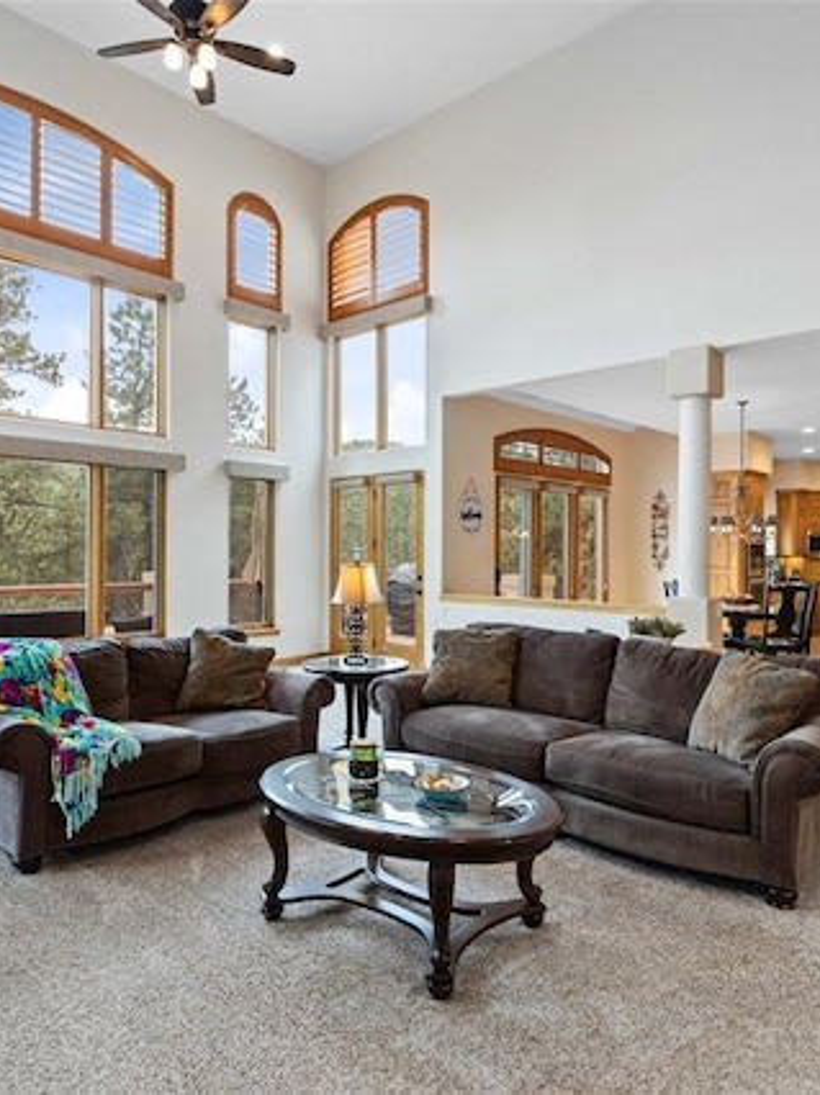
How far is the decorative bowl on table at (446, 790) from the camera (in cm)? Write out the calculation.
Opposite edges: (417, 789), (469, 789)
Real span ~ 17.8 cm
Span in the image = 469 - 417 = 52 px
Focal length ~ 820 px
Distance = focal length * real span / span in the image = 820 * 17.8 / 52 = 280.7 cm
